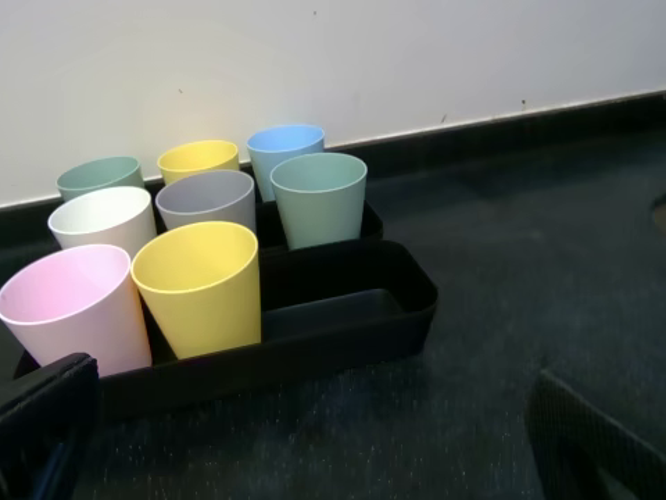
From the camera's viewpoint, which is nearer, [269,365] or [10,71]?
[269,365]

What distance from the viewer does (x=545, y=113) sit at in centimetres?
58.5

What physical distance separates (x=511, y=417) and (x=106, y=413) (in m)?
0.24

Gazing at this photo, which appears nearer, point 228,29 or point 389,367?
point 389,367

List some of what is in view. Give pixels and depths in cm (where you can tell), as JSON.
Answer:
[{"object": "yellow cup", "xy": [200, 289]}, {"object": "pink cup", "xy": [75, 309]}, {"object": "light wall", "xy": [271, 70], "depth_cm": 47.8}]

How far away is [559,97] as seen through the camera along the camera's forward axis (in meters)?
0.59

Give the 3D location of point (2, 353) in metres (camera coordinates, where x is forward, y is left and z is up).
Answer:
(0.333, 0.264, -0.083)

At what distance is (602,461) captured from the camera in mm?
71

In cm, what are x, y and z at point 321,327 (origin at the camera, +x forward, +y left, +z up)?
(33.7, 1.0, -5.8)

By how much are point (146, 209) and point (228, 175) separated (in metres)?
0.08

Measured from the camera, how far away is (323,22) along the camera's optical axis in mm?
468

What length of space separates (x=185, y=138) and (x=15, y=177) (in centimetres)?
19.2

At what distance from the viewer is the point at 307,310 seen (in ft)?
1.16

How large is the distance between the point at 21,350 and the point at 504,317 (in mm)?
372

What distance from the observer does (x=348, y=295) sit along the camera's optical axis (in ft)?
1.21

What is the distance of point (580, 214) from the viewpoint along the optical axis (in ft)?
1.49

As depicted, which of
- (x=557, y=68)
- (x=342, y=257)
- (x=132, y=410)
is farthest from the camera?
(x=557, y=68)

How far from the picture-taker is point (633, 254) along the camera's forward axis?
1.279 ft
